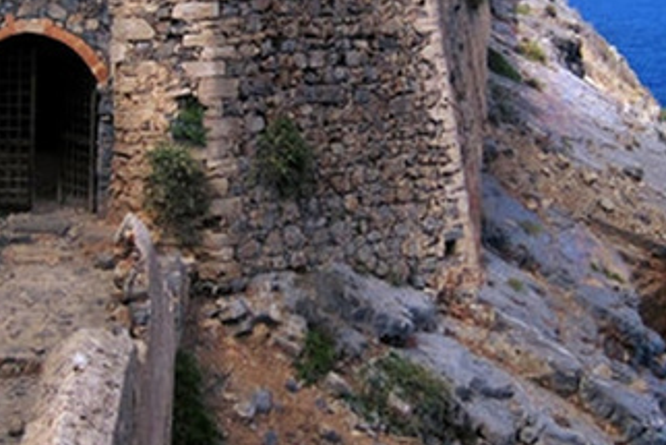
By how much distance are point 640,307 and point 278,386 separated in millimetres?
6670

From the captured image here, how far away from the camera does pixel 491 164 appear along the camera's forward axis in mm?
21716

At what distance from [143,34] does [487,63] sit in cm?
976

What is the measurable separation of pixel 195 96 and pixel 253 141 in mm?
751

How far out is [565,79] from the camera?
95.1 ft

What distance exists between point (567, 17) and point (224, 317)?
24000 millimetres

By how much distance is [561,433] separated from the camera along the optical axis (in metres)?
16.7

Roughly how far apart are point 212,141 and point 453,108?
308 centimetres

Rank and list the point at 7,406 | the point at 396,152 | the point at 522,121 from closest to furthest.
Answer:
the point at 7,406 < the point at 396,152 < the point at 522,121

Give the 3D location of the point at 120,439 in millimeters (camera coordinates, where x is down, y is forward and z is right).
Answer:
(1409, 10959, -1377)

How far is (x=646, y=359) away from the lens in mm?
19482

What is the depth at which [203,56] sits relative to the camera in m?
15.8

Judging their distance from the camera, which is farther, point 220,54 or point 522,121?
point 522,121

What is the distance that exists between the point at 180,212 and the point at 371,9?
299 cm

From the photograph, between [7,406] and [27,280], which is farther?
[27,280]

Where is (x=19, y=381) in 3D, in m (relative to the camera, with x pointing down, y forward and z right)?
(1.19, 12.64, -2.35)

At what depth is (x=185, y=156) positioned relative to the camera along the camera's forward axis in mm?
15774

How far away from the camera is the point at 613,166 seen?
2411 centimetres

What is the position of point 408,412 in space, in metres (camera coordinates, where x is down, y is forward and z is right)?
(1.81, 15.95, 0.72)

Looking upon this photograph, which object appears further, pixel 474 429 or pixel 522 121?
pixel 522 121

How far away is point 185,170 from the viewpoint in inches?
619

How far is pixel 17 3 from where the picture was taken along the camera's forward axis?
51.5ft

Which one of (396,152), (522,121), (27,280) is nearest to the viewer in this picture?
(27,280)
